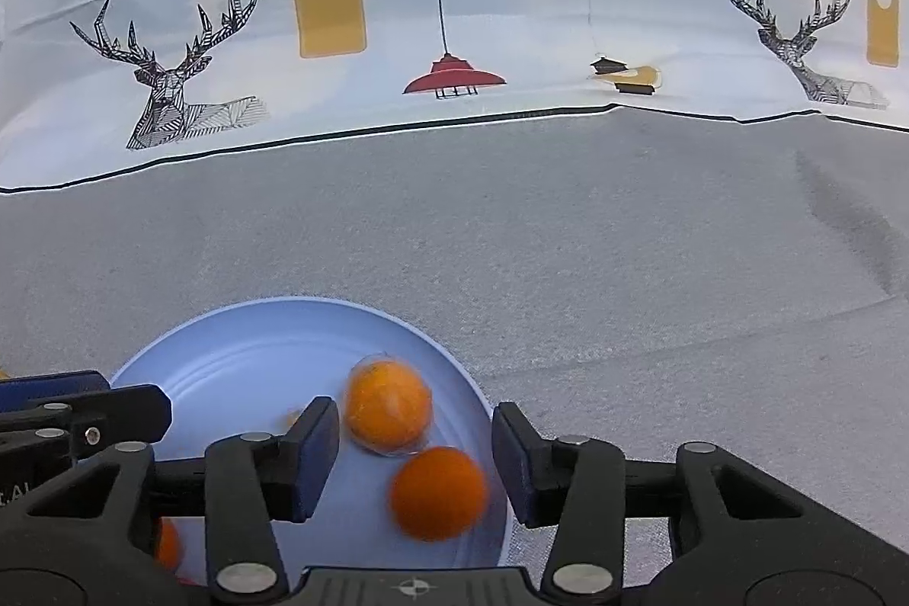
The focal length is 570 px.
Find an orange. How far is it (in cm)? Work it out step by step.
Location: (389, 406)
Endpoints: (383, 452), (394, 359)
Span in pixels = √((394 - 383)² + (452 - 359)²) = 94 px
Actual span ≈ 3.8 cm
Depth = focal length · actual span / span in pixels = 570 · 3.8 / 94 = 23.0 cm
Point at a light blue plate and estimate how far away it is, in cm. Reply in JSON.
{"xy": [241, 365], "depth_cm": 27.0}
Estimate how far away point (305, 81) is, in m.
0.457
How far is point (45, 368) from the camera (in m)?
0.282
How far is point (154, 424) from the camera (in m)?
0.156
